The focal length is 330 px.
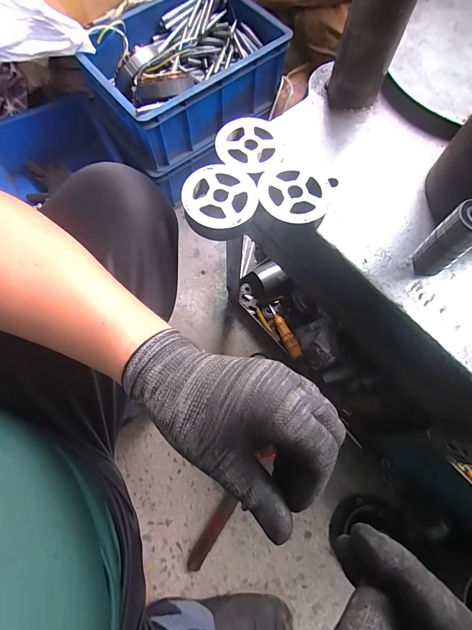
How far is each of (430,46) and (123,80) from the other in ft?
1.95

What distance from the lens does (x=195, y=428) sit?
205mm

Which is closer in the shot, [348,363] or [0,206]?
[0,206]

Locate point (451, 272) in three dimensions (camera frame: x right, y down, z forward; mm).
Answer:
(228, -44, 353)

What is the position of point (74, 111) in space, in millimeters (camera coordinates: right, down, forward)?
(-403, -507, 836)

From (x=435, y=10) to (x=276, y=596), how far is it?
0.98 meters

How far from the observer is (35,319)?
0.825 ft

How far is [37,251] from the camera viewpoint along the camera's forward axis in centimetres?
25.7

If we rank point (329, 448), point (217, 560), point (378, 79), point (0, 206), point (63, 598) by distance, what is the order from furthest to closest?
point (217, 560)
point (378, 79)
point (0, 206)
point (63, 598)
point (329, 448)

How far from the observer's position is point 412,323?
33.6 centimetres

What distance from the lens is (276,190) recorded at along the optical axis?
35.6cm

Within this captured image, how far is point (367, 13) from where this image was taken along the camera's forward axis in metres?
0.35

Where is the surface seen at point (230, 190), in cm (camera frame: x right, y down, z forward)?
(-0.6, -13.1, 35.1)

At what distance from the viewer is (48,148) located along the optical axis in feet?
2.90

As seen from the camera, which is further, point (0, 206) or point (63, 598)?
point (0, 206)

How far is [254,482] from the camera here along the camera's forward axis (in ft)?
0.66

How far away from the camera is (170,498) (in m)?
0.68

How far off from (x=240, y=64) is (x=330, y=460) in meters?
0.79

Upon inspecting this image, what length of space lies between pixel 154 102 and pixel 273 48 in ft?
0.98

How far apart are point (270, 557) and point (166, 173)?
84.6 centimetres

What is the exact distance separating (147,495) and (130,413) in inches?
6.87

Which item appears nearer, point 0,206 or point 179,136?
point 0,206

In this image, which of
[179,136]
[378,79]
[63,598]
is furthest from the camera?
[179,136]
